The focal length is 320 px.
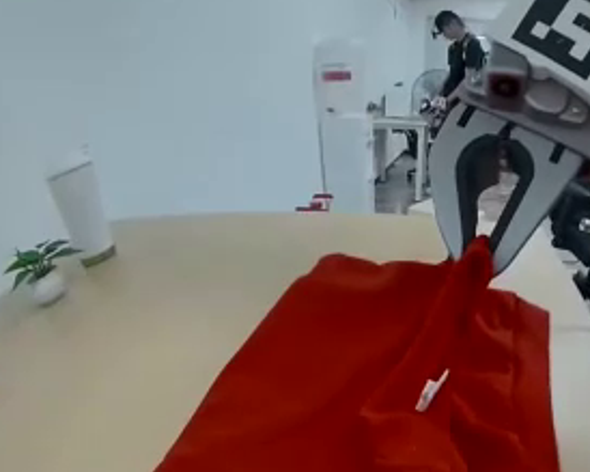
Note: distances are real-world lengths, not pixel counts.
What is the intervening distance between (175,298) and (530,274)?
0.443 m

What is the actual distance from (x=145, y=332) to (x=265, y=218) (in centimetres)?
34.4

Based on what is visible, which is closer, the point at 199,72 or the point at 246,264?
the point at 246,264

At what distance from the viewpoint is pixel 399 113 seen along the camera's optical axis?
318.6cm

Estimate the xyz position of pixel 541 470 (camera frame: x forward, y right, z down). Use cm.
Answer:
(11.0, 12.9, 12.5)

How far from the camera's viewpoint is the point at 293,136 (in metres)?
1.918

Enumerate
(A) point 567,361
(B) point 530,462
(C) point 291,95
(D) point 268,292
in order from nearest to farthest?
(B) point 530,462, (A) point 567,361, (D) point 268,292, (C) point 291,95

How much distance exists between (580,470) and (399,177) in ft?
13.651

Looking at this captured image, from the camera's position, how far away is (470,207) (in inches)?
7.86

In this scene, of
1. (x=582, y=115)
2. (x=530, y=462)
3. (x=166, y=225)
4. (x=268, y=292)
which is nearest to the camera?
(x=530, y=462)

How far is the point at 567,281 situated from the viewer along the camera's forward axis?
303mm

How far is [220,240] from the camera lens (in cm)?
58.2

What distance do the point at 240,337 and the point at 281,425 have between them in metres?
0.133

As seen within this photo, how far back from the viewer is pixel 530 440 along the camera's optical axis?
130mm

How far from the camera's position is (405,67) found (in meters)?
4.485

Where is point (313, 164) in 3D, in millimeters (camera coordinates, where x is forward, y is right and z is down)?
(2189, 105, -449)

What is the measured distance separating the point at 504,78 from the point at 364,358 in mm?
205

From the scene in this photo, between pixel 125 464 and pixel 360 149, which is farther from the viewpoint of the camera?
pixel 360 149

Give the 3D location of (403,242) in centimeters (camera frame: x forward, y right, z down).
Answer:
(46.8, 15.5, 0.5)

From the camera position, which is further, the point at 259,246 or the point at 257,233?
the point at 257,233

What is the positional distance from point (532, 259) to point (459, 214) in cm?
27.4

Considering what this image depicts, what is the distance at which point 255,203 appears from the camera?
1.586 meters

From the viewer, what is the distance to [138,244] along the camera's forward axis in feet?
2.151
